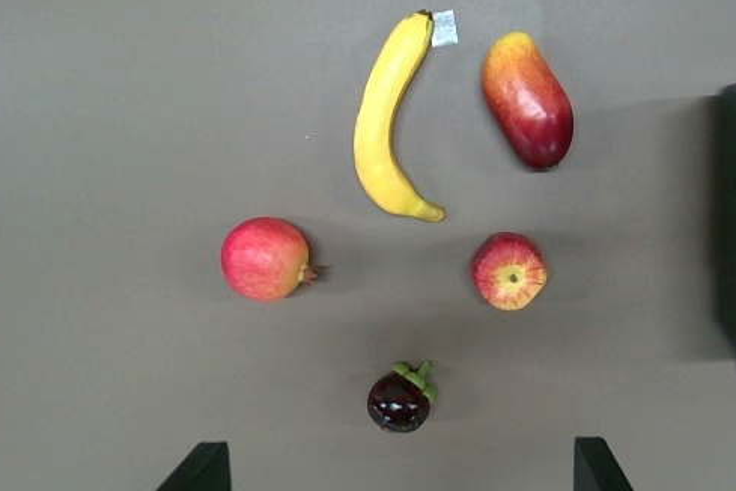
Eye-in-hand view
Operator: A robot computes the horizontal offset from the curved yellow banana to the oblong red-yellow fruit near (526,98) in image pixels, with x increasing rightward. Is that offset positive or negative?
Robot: positive
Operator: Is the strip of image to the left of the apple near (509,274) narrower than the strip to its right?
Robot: no
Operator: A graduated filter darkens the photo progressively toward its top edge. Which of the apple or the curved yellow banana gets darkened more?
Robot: the curved yellow banana
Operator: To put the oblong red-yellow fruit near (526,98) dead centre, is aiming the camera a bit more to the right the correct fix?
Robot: yes
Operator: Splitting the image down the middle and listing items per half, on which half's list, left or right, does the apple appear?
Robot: right
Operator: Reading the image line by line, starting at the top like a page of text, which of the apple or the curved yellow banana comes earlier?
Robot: the curved yellow banana
